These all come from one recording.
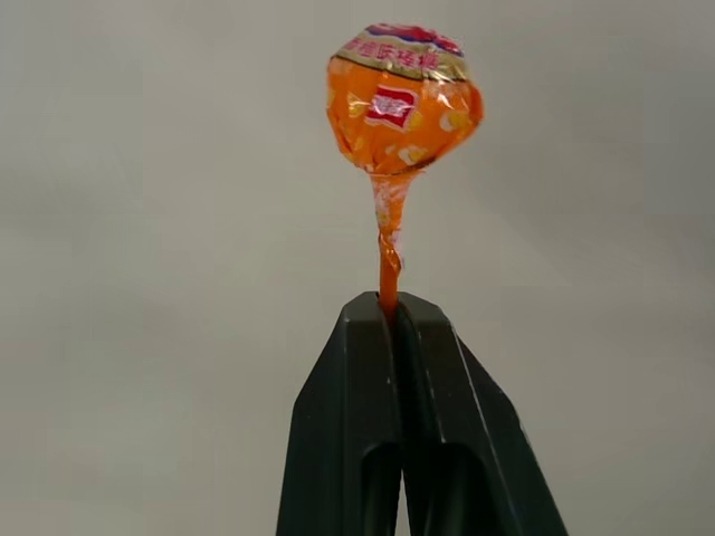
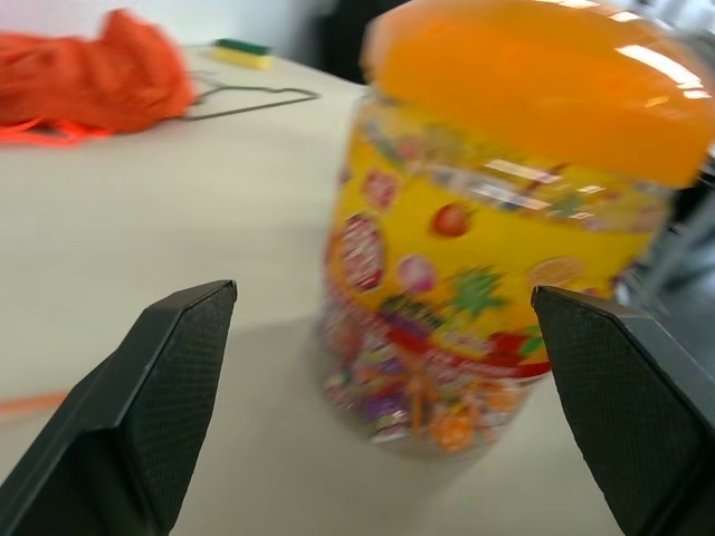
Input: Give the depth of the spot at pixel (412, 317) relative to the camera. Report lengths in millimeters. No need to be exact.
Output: ~166 mm
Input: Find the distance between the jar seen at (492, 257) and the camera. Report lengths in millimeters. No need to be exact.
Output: ~140 mm
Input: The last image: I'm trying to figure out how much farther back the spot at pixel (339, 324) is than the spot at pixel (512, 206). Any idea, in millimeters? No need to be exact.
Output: ~74 mm
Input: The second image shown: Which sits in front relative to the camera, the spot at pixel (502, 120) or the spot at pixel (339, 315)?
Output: the spot at pixel (502, 120)
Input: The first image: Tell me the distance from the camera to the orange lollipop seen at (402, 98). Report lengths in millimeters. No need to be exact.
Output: ~93 mm
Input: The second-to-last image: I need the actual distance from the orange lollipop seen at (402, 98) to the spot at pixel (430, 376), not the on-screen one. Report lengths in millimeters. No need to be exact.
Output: ~59 mm
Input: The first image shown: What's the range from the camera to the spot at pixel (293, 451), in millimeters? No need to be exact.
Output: ~61 mm
